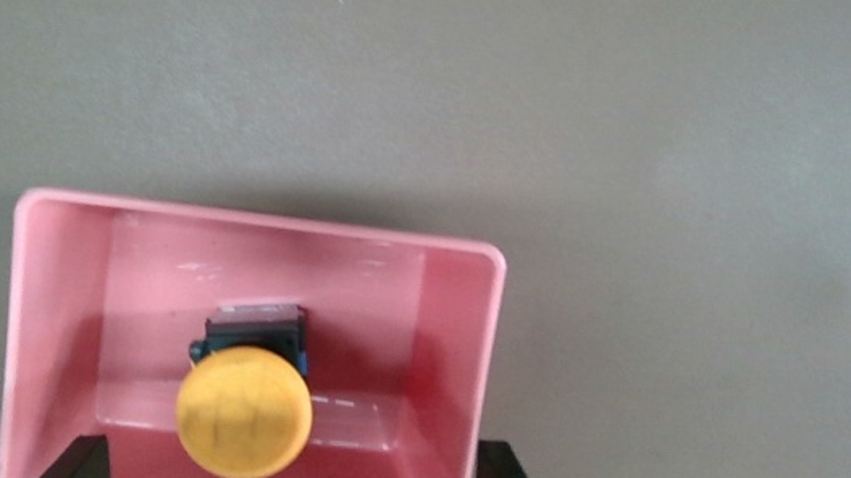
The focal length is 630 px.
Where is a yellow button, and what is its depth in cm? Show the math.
Pixel: (244, 402)
Edges: (176, 413), (310, 413)
Apparent span = 310 - 176 = 134 px
True span: about 3.8 cm
Distance from the camera = focal length * true span / apparent span = 630 * 3.8 / 134 = 17.9 cm
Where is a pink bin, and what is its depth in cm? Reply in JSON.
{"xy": [118, 278], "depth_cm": 25.0}
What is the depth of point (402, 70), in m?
0.252
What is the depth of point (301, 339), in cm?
22.6
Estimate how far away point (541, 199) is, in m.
0.263
